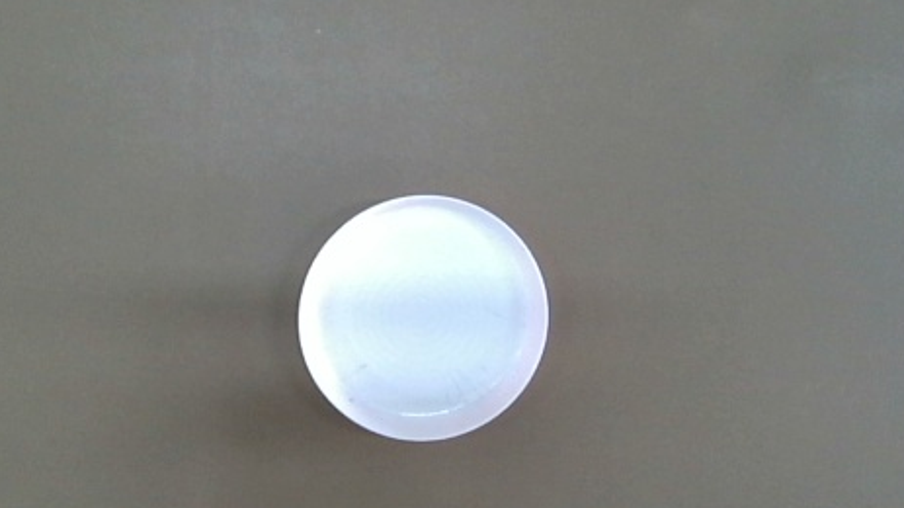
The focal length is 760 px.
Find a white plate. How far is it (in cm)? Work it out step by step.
Location: (424, 299)
Opposite edges: (299, 318), (547, 318)
Size in pixels = 547 - 299 = 248 px
Physical size ≈ 18.3 cm
Distance from the camera = focal length × physical size / size in pixels = 760 × 18.3 / 248 = 56.1 cm
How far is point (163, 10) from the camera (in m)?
0.537
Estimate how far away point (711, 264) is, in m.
0.573
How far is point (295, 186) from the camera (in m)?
0.557
